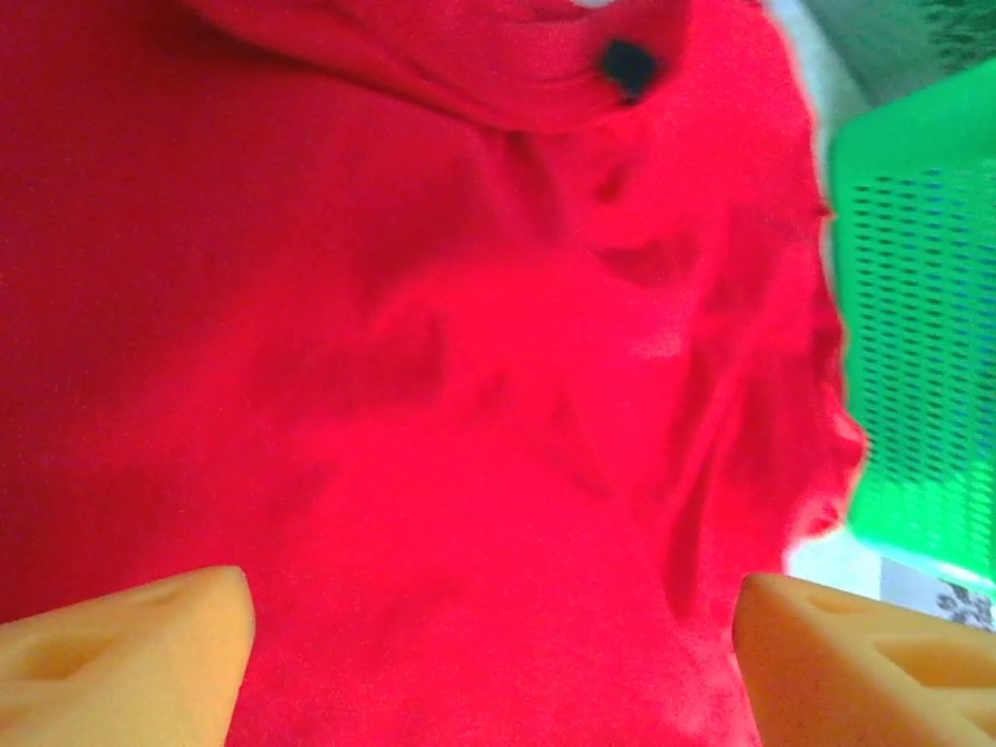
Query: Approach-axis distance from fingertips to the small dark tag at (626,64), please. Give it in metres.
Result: 0.135
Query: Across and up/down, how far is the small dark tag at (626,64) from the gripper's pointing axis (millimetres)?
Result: 40 right, 77 up
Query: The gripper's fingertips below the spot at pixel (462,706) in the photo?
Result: no
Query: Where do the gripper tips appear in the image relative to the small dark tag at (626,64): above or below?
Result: below
